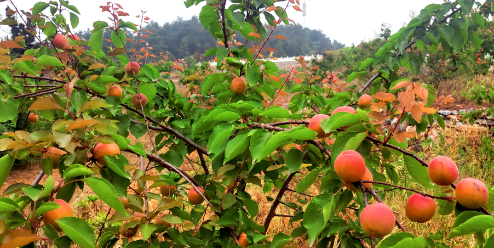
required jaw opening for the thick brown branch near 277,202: 1.3 cm
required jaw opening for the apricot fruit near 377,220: 4.3 cm
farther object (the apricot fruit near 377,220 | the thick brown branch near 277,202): the thick brown branch
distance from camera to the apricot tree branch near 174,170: 62.1 cm
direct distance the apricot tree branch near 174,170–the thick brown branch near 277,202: 27.5 cm
